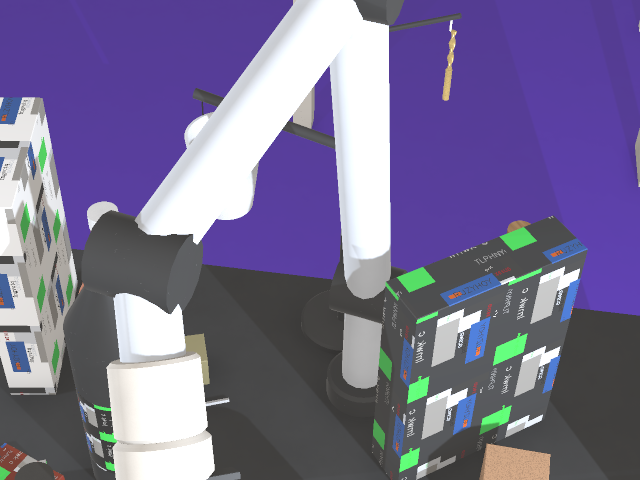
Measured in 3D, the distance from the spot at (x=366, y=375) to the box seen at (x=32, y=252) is 39 centimeters.
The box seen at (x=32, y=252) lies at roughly 119 centimeters from the camera.
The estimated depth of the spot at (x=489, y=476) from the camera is 115 centimeters.
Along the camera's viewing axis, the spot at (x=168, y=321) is 81 centimeters out.
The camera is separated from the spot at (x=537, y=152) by 307 centimeters.
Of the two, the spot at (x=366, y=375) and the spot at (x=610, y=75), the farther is the spot at (x=610, y=75).
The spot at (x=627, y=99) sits 325 centimeters from the camera.
